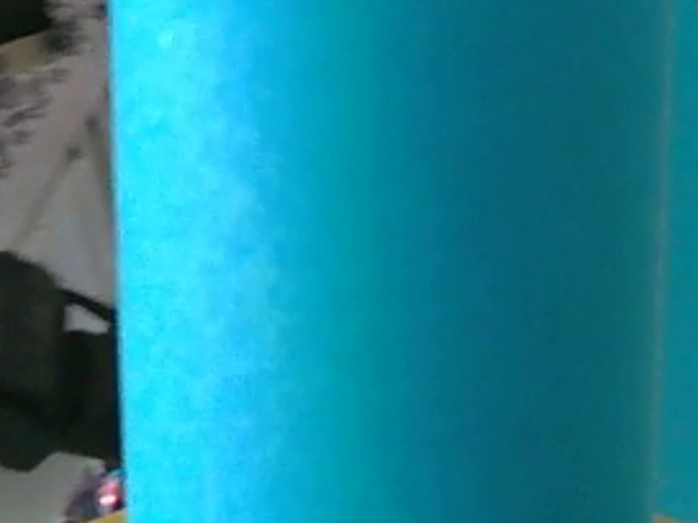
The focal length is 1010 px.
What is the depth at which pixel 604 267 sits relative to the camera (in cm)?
4.8

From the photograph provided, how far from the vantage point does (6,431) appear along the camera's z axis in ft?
1.560

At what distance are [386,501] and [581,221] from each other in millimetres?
16

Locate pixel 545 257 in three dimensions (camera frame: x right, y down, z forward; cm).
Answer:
(0.9, 0.0, 4.6)

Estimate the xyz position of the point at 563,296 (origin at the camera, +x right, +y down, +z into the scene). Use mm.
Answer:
(10, 2, 47)

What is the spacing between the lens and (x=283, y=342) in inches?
1.82

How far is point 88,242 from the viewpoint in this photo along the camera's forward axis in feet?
2.368

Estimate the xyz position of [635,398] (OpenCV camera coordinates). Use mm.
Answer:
(14, 7, 51)

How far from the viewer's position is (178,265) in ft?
0.158

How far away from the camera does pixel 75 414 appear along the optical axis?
1.653 feet

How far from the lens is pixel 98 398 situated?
0.510 metres

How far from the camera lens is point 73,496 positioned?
0.648m

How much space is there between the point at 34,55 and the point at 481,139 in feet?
0.836

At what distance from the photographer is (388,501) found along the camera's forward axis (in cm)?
4.7

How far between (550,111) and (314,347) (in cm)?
1.5

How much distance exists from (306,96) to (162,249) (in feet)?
0.035
